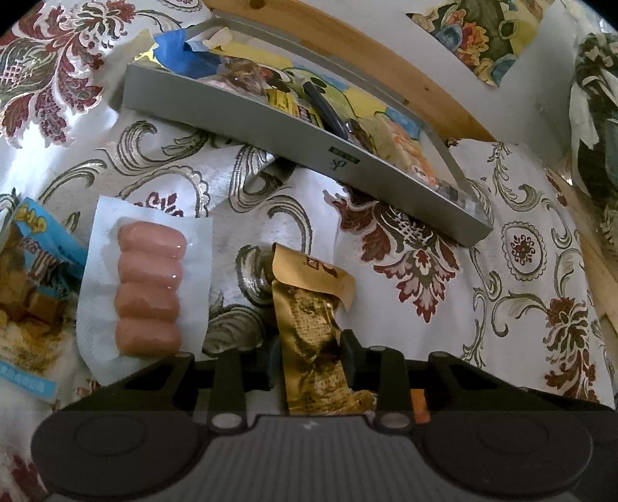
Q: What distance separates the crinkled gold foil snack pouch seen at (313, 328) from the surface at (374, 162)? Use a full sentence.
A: The surface at (374, 162) lies at a distance from the crinkled gold foil snack pouch seen at (313, 328) of about 0.123 metres.
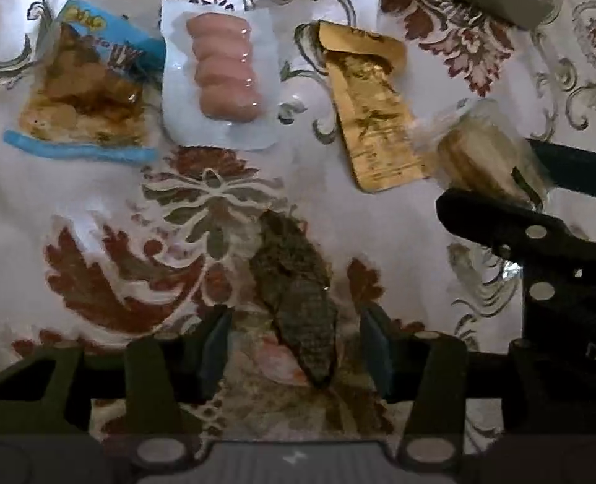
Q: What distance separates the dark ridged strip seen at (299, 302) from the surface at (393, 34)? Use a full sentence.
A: The surface at (393, 34) lies at a distance from the dark ridged strip seen at (299, 302) of about 0.217 metres.
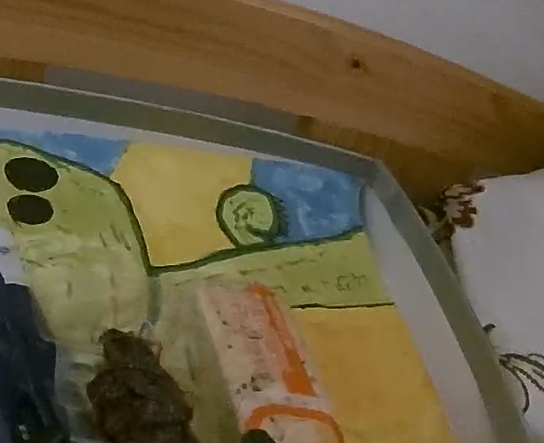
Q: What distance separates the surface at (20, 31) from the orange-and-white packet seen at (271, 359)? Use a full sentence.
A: The orange-and-white packet seen at (271, 359) lies at a distance from the surface at (20, 31) of about 0.189 metres.
